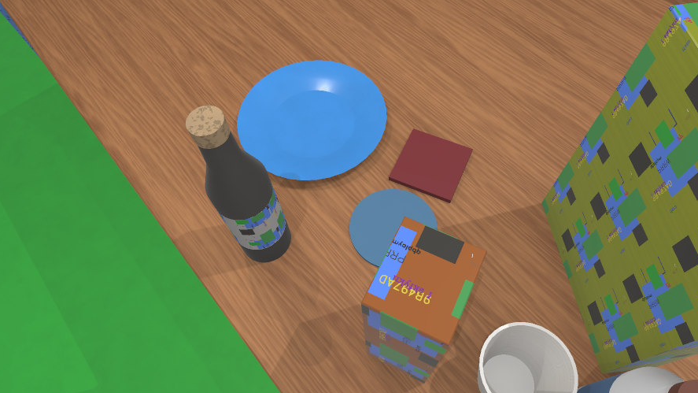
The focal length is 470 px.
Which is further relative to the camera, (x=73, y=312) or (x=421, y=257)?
(x=73, y=312)

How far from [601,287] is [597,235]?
5.1 centimetres

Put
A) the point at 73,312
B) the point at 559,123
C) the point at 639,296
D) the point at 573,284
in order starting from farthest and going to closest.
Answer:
the point at 73,312, the point at 559,123, the point at 573,284, the point at 639,296

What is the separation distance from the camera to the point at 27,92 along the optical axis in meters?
1.605

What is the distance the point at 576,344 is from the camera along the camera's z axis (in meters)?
0.492

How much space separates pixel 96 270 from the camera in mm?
1278

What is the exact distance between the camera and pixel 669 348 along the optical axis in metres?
0.366

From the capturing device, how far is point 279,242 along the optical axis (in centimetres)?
53.1

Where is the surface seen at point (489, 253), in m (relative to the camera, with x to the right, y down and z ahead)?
(0.162, 0.065, 0.545)

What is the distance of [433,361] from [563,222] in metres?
0.246

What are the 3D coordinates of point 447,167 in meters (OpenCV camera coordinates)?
(0.124, -0.037, 0.595)

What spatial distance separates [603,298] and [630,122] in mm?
177

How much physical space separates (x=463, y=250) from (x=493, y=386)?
0.209 m

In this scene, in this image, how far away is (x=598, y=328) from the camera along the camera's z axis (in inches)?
18.59

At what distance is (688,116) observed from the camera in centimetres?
31.6

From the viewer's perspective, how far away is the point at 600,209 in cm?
44.1

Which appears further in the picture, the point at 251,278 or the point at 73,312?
the point at 73,312

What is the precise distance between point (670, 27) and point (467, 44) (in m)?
0.399

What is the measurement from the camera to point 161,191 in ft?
1.998

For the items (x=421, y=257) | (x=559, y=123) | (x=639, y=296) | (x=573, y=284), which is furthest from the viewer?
(x=559, y=123)

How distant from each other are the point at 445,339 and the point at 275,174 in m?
0.341

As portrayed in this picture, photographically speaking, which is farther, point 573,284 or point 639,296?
point 573,284

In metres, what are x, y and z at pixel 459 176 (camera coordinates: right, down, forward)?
(0.138, -0.026, 0.588)
